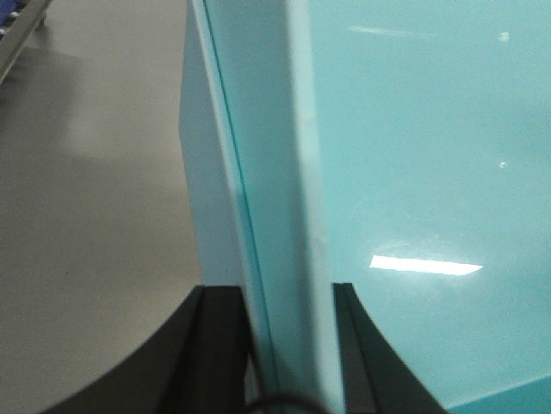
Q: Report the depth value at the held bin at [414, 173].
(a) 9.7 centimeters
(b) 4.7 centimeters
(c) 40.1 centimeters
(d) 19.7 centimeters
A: d
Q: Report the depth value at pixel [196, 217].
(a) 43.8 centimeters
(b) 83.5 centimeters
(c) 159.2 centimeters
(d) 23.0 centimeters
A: d
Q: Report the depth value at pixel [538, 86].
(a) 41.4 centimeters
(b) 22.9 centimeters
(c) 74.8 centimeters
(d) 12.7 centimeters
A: b
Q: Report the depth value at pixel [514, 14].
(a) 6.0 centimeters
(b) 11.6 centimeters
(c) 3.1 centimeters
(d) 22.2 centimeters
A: d
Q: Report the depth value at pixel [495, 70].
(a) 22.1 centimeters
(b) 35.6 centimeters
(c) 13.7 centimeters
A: a
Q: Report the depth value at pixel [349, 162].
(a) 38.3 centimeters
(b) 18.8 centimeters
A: b
